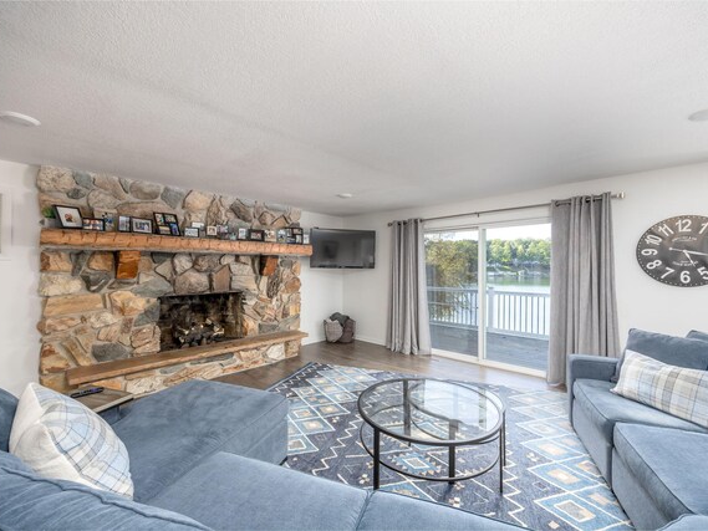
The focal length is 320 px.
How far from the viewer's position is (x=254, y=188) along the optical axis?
12.5 feet

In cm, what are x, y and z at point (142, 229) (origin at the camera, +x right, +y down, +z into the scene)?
(-220, -38, 339)

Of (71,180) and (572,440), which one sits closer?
(572,440)

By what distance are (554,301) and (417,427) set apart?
98.9 inches

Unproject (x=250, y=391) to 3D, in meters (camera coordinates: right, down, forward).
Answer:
(-0.67, 0.82, 2.11)

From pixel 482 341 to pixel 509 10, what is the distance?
3.88 meters

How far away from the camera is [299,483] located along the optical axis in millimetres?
1246

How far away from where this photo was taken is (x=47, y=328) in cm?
296

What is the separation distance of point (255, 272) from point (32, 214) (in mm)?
2262

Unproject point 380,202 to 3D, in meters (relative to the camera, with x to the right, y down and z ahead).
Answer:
(0.38, -0.91, 4.58)

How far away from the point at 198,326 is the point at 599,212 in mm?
4822

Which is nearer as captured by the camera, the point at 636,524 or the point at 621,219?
the point at 636,524

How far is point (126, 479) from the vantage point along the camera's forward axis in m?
1.18

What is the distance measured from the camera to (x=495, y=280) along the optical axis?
430cm

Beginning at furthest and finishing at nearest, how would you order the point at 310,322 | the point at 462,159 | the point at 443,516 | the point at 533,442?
the point at 310,322 → the point at 462,159 → the point at 533,442 → the point at 443,516

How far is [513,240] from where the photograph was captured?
411 cm

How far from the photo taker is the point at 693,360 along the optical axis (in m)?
1.99

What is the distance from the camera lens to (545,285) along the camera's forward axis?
12.8 ft

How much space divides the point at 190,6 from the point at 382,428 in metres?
2.12

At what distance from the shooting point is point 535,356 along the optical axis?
4.20m

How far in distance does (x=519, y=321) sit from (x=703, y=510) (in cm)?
352

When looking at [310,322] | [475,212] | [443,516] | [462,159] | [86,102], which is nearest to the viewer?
[443,516]

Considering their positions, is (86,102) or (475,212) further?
(475,212)
